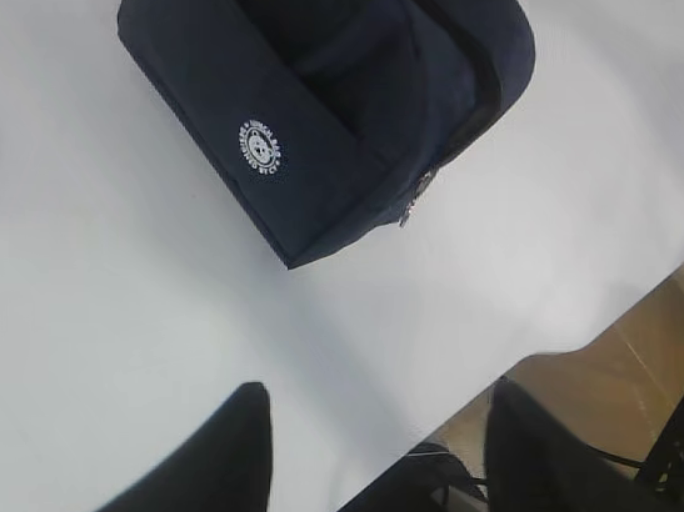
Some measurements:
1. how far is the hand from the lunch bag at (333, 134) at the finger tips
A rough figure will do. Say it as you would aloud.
Twenty-seven centimetres
